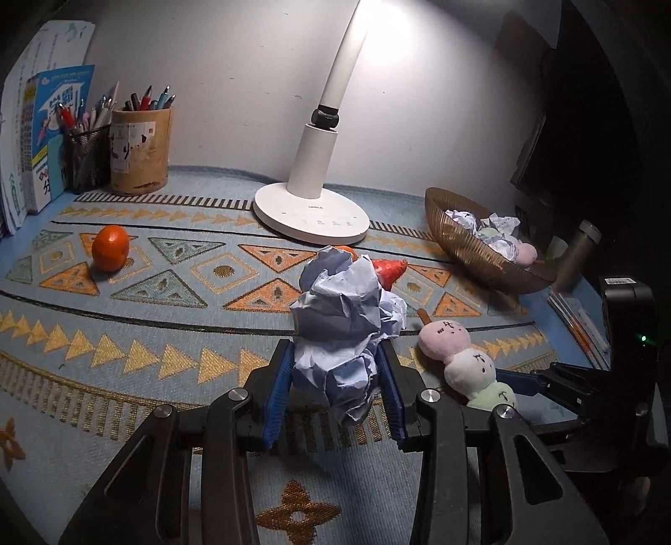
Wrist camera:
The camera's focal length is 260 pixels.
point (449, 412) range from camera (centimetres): 6.7
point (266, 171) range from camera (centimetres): 38.7
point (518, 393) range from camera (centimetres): 16.0
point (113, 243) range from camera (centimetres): 15.2
